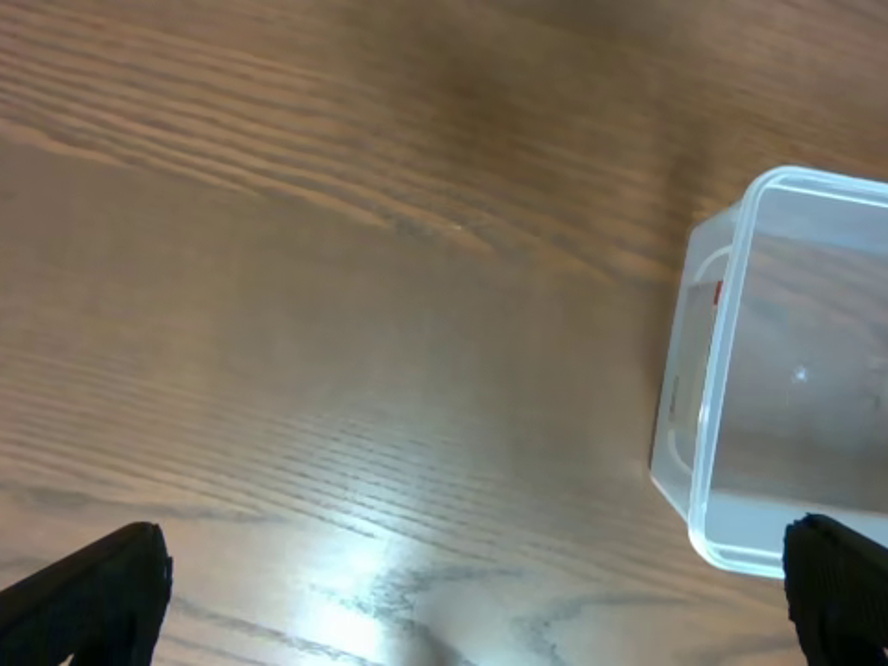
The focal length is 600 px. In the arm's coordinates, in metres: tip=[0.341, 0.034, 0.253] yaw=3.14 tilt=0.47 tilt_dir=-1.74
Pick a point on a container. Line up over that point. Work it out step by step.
Container: pixel (872, 394)
Where the gripper would land: (455, 393)
Offset right in the picture ≈ 0.263 m
Offset up in the picture ≈ -0.001 m
Picture right, in the arm's axes = (cos(yaw), sin(yaw)) = (cos(3.14), sin(3.14)) = (-1.000, 0.002)
Picture up, in the arm's axes = (-sin(yaw), cos(yaw)) = (-0.002, -1.000)
Move = offset right × picture right + offset up × picture up = 0.263 × (-1.000, 0.002) + (-0.001) × (-0.002, -1.000) = (-0.263, 0.002) m
New position = tip + move = (0.341, 0.034) + (-0.263, 0.002) = (0.078, 0.036) m
Distance to move = √((-0.263)² + 0.002²) = 0.263 m
Already lined up (within 0.02 m)? 0.263 ≥ 0.02, so no
